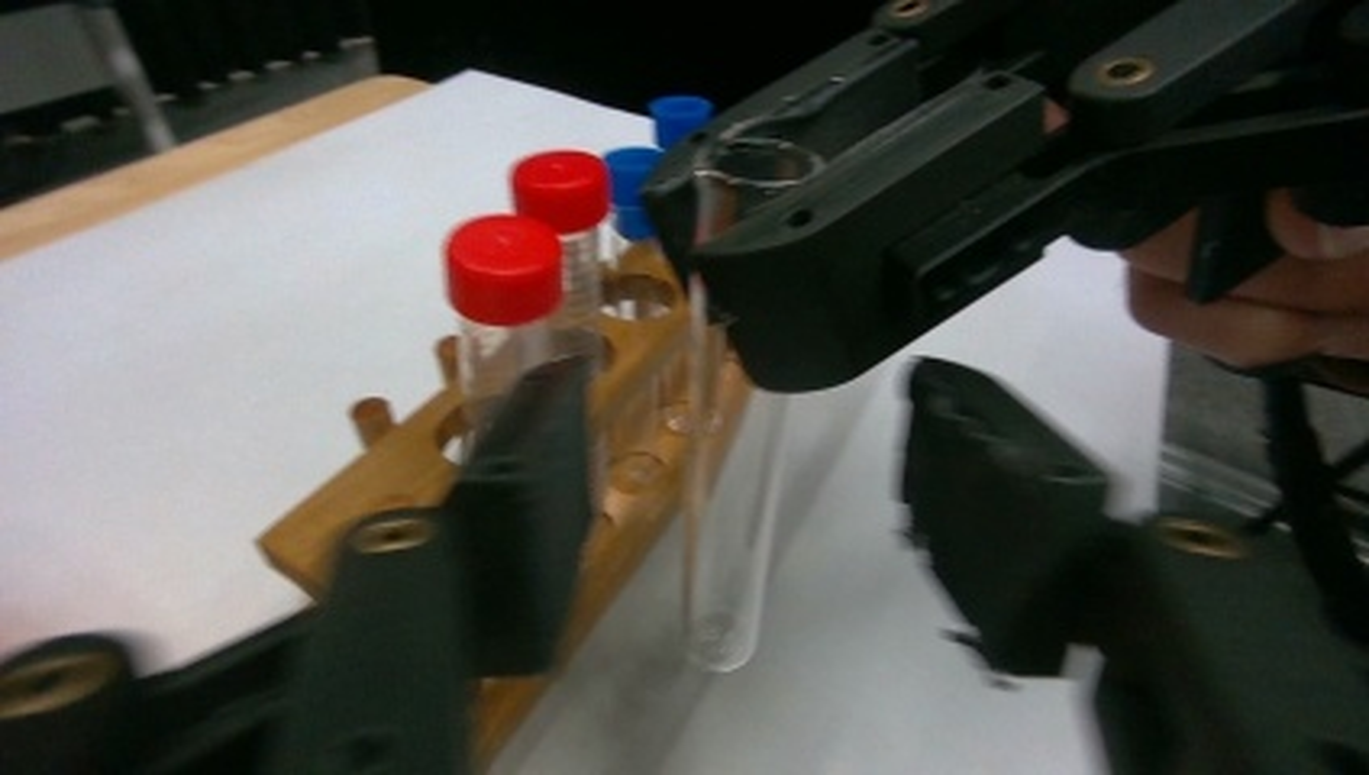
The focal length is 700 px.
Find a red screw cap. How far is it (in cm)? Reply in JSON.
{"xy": [502, 247], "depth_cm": 12.2}
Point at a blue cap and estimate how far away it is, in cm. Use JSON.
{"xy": [682, 111], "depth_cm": 19.2}
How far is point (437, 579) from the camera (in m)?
0.065
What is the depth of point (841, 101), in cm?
9.6
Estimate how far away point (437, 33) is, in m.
1.308
